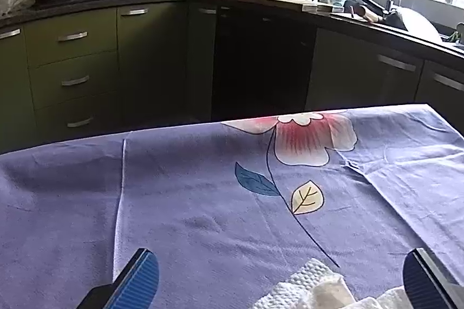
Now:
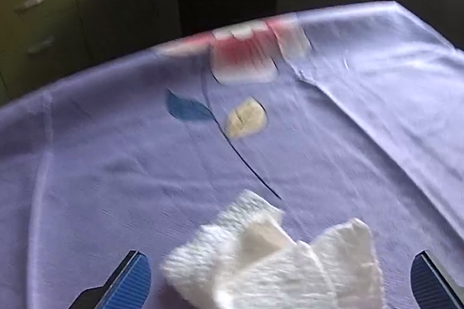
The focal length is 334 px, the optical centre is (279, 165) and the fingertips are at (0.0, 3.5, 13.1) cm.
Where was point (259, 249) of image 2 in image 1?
[328, 303]
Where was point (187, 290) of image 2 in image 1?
out of view
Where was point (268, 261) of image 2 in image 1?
out of view
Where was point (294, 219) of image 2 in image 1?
[351, 284]
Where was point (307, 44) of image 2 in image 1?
[354, 137]
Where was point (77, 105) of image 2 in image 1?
[154, 159]
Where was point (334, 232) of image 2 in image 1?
[393, 291]
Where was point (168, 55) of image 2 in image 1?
[238, 130]
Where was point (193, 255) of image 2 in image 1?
[274, 304]
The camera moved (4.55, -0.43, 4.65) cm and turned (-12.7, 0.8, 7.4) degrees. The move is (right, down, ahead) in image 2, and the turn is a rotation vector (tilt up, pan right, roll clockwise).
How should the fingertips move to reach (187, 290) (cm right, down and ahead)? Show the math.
Same point in image 1: out of view, so can't triangulate
Depth by eye ~ 14.4 cm
Right of the camera ~ -4.3 cm
Down from the camera ~ 5.8 cm
From the fingertips = (right, down, depth) - fingertips = (-4.3, 5.8, 14.4) - (0.0, 3.5, 13.1) = (-4.3, 2.3, 1.3) cm
Between the fingers? no
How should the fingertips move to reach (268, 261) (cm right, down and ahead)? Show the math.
Same point in image 1: out of view, so can't triangulate
Depth by eye ~ 13.1 cm
Right of the camera = (x - centre x) * depth / focal length = (268 - 279) * 13.1 / 334 = -0.4 cm
Down from the camera = (y - centre y) * depth / focal length = (261 - 165) * 13.1 / 334 = 3.8 cm
From the fingertips = (right, down, depth) - fingertips = (-0.4, 3.8, 13.1) - (0.0, 3.5, 13.1) = (-0.4, 0.3, 0.0) cm
Between the fingers? yes
